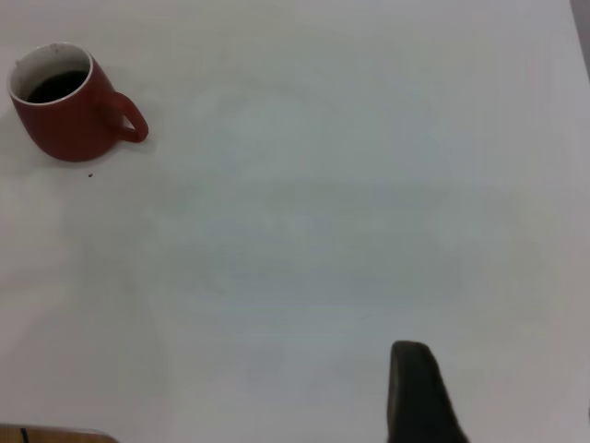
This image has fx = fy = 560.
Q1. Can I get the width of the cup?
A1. 9.3 cm

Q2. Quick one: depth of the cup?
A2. 51.5 cm

